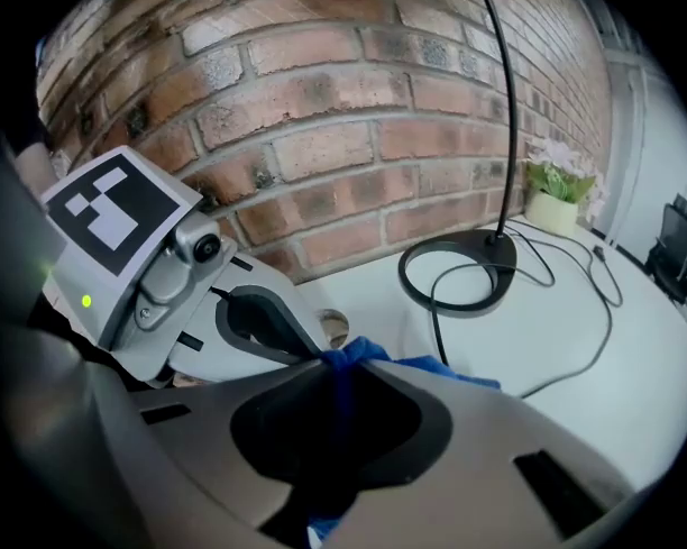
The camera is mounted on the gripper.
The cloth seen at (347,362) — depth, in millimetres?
99 millimetres
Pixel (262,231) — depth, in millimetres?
198 millimetres
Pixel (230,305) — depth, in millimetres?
99 millimetres
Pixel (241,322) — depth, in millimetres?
116 millimetres
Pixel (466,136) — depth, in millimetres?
178 millimetres
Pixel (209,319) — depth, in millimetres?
82 millimetres
